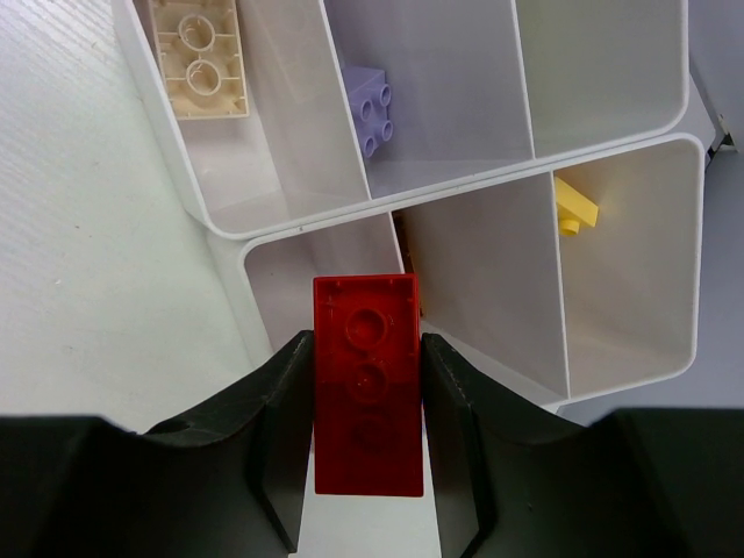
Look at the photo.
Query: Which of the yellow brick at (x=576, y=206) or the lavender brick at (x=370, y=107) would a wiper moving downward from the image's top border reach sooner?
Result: The lavender brick.
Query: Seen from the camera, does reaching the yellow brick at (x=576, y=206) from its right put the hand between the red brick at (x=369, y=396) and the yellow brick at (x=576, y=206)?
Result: No.
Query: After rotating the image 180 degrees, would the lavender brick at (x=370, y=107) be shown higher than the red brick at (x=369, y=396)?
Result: No.
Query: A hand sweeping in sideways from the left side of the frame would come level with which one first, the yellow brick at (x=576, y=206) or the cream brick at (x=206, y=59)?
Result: The cream brick.
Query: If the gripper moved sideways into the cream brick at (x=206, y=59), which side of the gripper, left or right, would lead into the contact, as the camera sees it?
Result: Left.
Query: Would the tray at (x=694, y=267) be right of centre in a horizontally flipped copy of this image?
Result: No.
